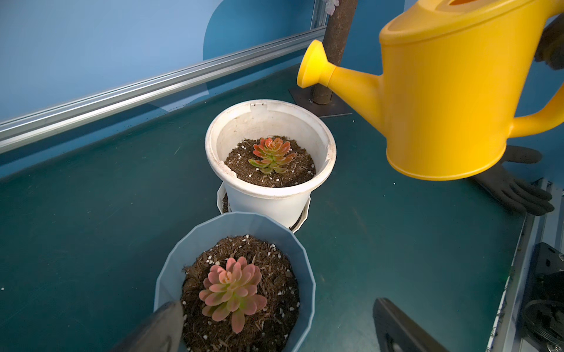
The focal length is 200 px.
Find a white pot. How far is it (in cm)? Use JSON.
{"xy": [268, 201], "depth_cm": 22.0}
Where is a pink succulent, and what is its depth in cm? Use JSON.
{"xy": [232, 289], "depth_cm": 18.7}
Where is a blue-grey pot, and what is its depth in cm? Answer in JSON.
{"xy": [195, 240], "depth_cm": 20.1}
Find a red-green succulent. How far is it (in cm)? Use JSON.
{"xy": [271, 155], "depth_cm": 27.3}
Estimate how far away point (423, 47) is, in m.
0.133
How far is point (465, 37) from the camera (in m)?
0.120
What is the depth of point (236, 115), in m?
0.277
